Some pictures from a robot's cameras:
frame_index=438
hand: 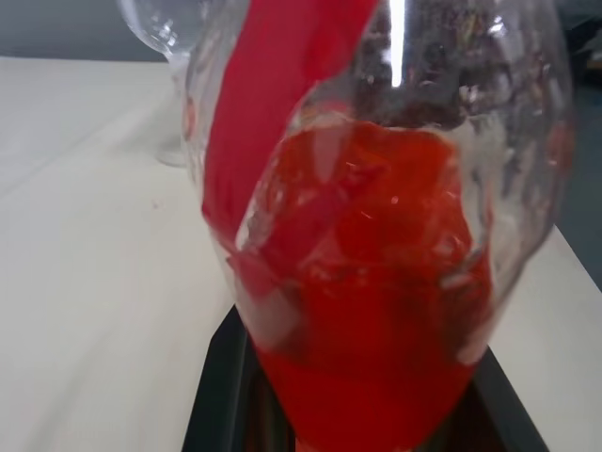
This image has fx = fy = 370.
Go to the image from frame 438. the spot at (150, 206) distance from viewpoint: 261 mm
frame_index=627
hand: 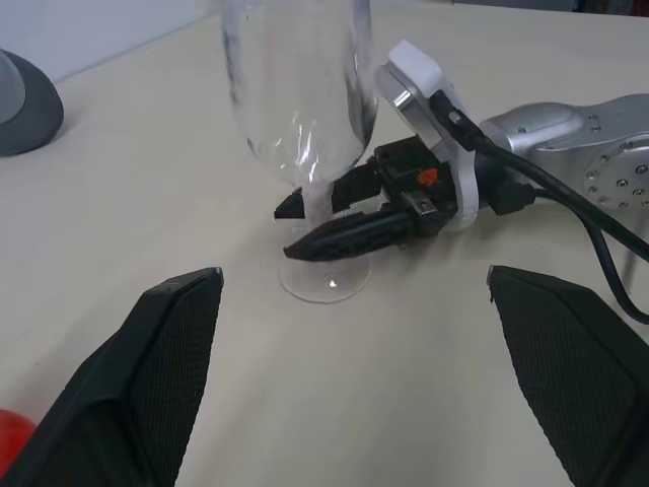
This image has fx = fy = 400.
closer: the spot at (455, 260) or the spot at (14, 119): the spot at (455, 260)
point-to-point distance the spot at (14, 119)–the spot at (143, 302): 457 mm
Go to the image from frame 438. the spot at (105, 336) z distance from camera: 173 mm
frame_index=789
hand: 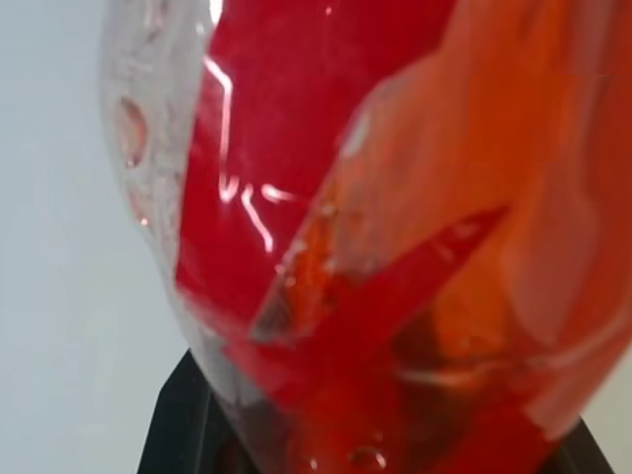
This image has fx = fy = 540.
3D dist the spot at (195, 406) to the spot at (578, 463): 49 mm
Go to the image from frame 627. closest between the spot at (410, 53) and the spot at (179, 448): the spot at (179, 448)
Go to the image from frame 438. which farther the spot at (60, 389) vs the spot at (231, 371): the spot at (60, 389)
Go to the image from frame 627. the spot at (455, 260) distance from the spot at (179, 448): 235 mm
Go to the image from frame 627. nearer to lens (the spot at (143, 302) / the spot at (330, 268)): the spot at (143, 302)
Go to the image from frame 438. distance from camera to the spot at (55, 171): 300 mm
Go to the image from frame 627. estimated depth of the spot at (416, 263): 276 mm
